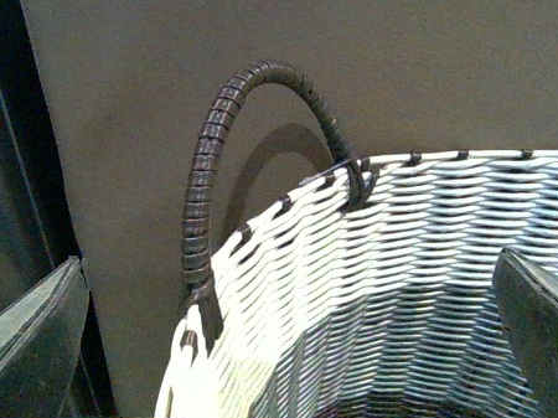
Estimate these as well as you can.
Is the gap between the fingertips and the white woven basket near (399, 262) smaller than 36 cm?
=> Yes
